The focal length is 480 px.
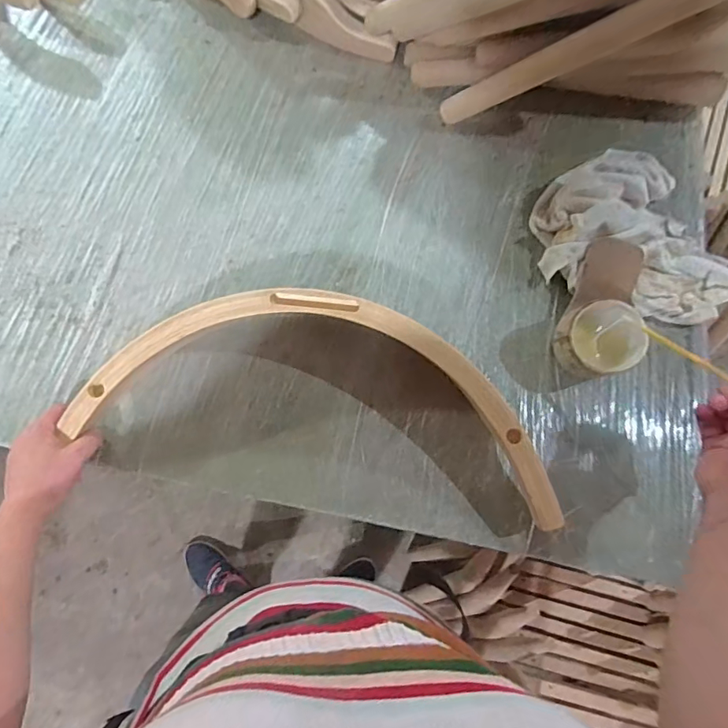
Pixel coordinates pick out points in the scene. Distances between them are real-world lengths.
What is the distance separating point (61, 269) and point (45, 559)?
0.986m

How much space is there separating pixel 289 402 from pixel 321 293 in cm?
13.5

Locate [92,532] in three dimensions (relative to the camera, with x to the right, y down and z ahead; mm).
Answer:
(-722, 445, 1226)

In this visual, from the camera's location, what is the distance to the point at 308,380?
0.548 metres

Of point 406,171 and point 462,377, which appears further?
point 406,171

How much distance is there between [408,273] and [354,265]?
0.222ft

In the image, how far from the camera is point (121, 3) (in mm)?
698

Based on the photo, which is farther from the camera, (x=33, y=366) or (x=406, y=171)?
(x=406, y=171)

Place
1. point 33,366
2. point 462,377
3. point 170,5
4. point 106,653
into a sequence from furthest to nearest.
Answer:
point 106,653 → point 170,5 → point 33,366 → point 462,377

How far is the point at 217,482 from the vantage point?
51.3 centimetres

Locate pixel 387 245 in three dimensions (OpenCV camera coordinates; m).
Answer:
(0.027, -0.149, 0.610)

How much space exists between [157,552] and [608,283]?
1.204 meters

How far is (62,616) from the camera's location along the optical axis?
1.157 m

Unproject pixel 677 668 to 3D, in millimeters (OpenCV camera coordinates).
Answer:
(238, 233, 383)

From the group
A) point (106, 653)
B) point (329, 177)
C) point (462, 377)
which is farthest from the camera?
point (106, 653)

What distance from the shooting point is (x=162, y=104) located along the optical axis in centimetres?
64.9

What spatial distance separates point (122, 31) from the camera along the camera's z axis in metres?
0.684

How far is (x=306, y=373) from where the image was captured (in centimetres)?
55.3

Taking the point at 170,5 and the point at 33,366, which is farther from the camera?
the point at 170,5

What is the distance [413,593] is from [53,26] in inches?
51.12

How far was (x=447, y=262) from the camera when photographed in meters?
0.608

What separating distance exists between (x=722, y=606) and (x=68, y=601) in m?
1.355

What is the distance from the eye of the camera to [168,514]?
1239 millimetres
